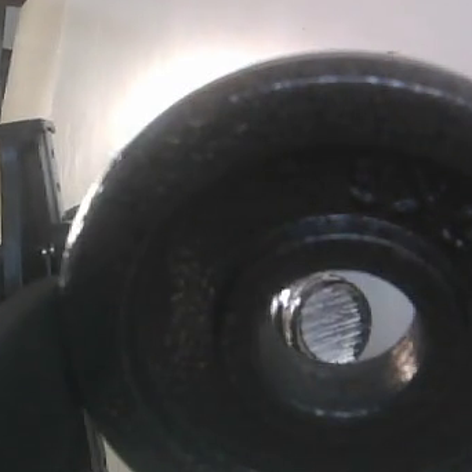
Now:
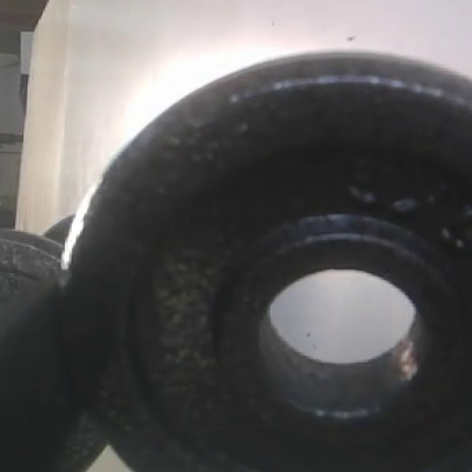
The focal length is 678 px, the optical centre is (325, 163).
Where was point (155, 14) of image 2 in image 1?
[163, 6]
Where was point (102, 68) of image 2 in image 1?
[99, 53]
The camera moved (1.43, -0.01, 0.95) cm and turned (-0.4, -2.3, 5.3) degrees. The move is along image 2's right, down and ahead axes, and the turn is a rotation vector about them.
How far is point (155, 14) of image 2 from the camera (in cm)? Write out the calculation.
Same point in image 1: (163, 6)
Lens distortion: small
With the camera's turn undone = (163, 6) rotated by (0.4, 2.3, -5.3) degrees = (177, 17)
Parallax in x = 177 − 155 = 22 px
Pixels from centre = 177 − 325 = -148 px
Depth = (focal length × move right − pixels from centre × move ahead) / parallax = (678 × 1.43 − (-148) × 0.95) / 22 = (969.54 − (-140.6)) / 22 = 1110.14 / 22 = 50.5 cm
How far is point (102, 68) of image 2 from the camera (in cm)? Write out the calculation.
Same point in image 1: (99, 53)
Lens distortion: small
With the camera's turn undone = (99, 53) rotated by (0.4, 2.3, -5.3) degrees = (119, 69)
Parallax in x = 119 − 102 = 17 px
Pixels from centre = 119 − 325 = -206 px
Depth = (focal length × move right − pixels from centre × move ahead) / parallax = (678 × 1.43 − (-206) × 0.95) / 17 = (969.54 − (-195.7)) / 17 = 1165.24 / 17 = 68.5 cm
